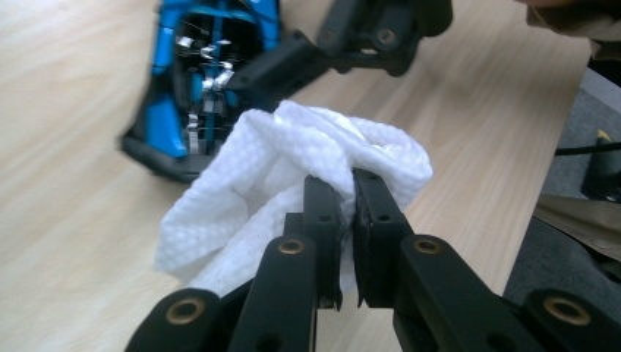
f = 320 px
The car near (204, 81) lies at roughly 14.4cm from the camera.
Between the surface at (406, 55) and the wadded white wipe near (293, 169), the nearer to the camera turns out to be the wadded white wipe near (293, 169).
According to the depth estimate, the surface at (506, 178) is 20.1cm from the camera.
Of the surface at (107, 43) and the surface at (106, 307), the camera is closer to the surface at (106, 307).
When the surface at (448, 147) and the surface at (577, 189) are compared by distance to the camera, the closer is the surface at (448, 147).
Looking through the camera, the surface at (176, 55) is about 14.9cm away.
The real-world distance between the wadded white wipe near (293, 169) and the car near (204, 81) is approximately 8.0cm.
